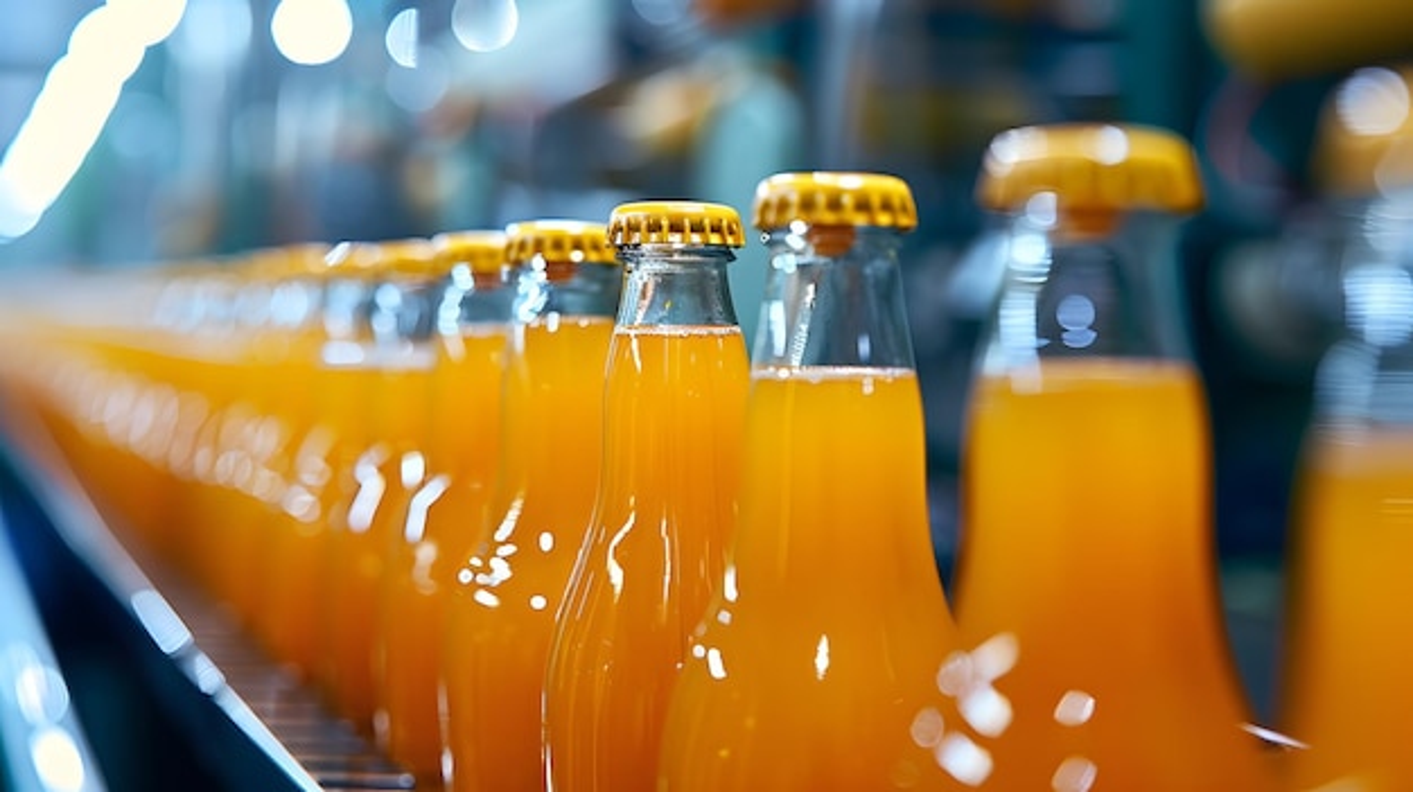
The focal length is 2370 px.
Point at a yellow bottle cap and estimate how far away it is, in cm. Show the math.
Position in the image: (1091, 170)
Endpoints: (983, 165), (1197, 172)
Span in pixels = sqrt((1197 - 983)**2 + (172 - 165)**2) = 214 px
Actual span ~ 3.2 cm
Distance from the camera = focal length * actual span / span in pixels = 2370 * 3.2 / 214 = 35.4 cm
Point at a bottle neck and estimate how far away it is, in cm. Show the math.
Position in the image: (1086, 294)
Endpoints: (996, 310), (1177, 280)
Span in pixels = sqrt((1177 - 996)**2 + (310 - 280)**2) = 183 px
Actual span ~ 2.8 cm
Distance from the camera = focal length * actual span / span in pixels = 2370 * 2.8 / 183 = 36.3 cm
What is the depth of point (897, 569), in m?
0.39
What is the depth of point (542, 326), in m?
0.49
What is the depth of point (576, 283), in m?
0.48
